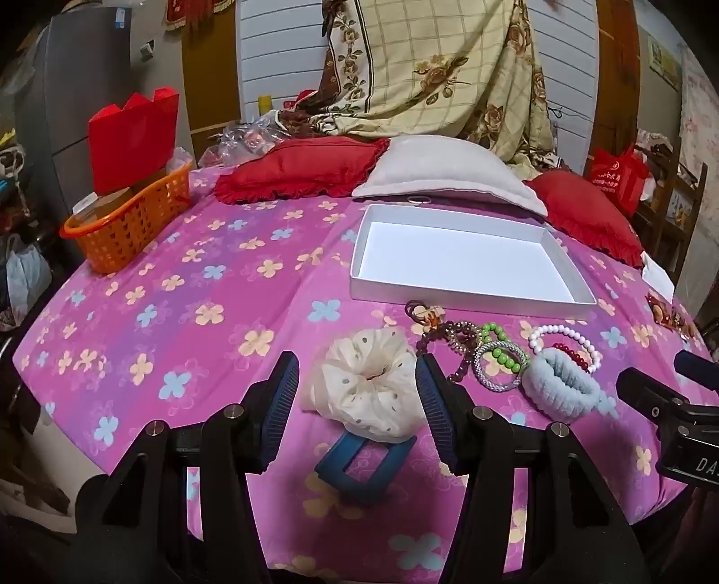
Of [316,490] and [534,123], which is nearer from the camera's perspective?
[316,490]

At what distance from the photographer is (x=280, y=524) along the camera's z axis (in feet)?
0.47

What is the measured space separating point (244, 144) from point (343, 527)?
104.5 centimetres

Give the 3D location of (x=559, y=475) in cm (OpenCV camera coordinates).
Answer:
(5.3, 4.7, 4.5)

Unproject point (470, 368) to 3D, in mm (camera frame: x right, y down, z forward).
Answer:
(112, 72, 247)

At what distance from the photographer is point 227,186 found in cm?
59.4

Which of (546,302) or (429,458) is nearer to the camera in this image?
(429,458)

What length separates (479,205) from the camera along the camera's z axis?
0.54 m

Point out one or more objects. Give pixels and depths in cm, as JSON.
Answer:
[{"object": "blue hair clip", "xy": [335, 461], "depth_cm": 16.2}, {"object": "cream dotted scrunchie", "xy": [369, 387], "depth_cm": 18.2}, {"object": "orange basket", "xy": [130, 225], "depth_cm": 36.0}]

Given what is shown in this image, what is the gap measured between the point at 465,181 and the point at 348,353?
17.64 inches

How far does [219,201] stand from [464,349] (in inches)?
23.30

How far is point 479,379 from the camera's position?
0.23 metres

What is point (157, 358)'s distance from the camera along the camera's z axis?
0.819 feet

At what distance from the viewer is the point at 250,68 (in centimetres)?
89.9

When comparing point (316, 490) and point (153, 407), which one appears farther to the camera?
point (153, 407)

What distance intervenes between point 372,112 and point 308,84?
0.37 meters

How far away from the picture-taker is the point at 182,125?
1063 mm

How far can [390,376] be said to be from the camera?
0.674 feet
